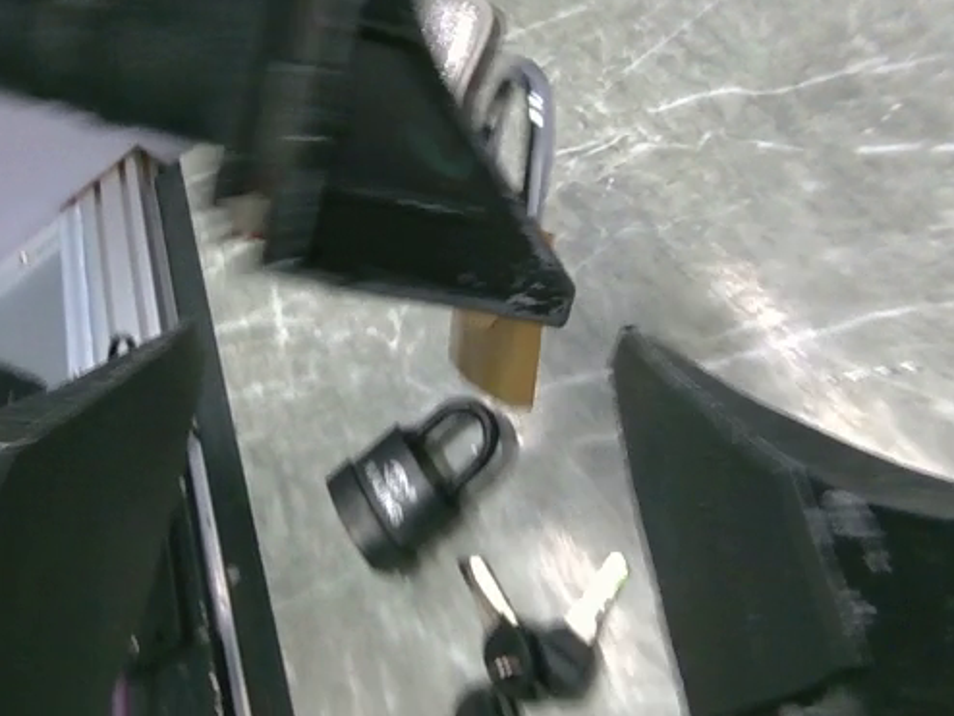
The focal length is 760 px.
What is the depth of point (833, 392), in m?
0.308
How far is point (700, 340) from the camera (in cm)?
34.4
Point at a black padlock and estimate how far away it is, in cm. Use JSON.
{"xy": [392, 498], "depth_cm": 35.8}
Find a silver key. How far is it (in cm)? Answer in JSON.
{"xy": [586, 614], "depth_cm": 31.9}
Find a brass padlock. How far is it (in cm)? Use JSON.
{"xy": [497, 350], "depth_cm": 23.7}
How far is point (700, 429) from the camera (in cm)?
10.0
